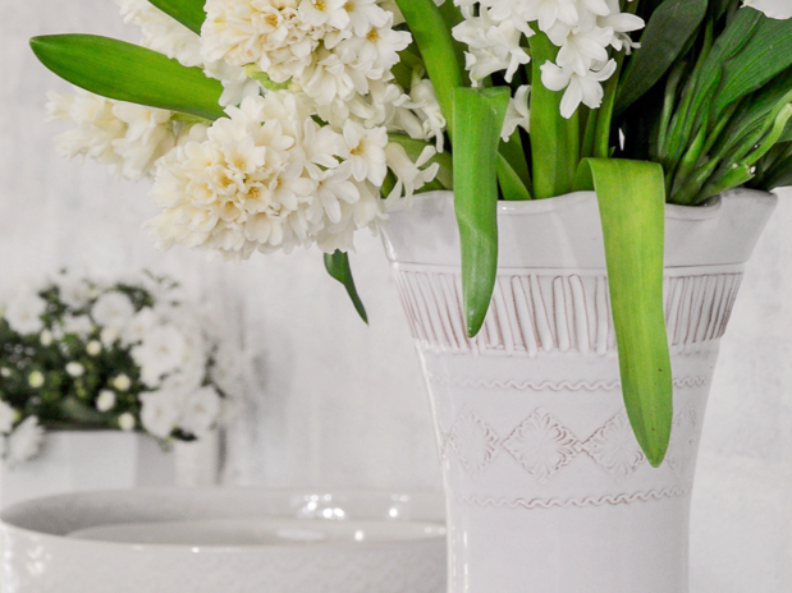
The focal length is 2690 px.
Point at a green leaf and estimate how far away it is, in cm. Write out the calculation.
Location: (637, 293)
Edges: (625, 157), (657, 465)
Size in pixels = √((657 − 625)² + (465 − 157)²) = 310 px
Physical size ≈ 12.4 cm
Distance = focal length × physical size ÷ size in pixels = 2690 × 12.4 ÷ 310 = 107.6 cm
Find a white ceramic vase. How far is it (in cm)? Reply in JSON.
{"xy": [567, 542], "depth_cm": 114.9}
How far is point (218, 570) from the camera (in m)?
1.529
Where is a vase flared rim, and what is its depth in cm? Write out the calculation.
Location: (589, 198)
Edges: (397, 210), (774, 201)
Size in pixels = √((774 − 397)² + (210 − 201)²) = 377 px
Physical size ≈ 15.9 cm
Distance = focal length × physical size ÷ size in pixels = 2690 × 15.9 ÷ 377 = 113.5 cm
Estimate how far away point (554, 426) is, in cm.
114.9
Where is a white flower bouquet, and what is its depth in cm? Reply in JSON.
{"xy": [513, 27], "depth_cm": 108.6}
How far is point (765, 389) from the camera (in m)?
1.507
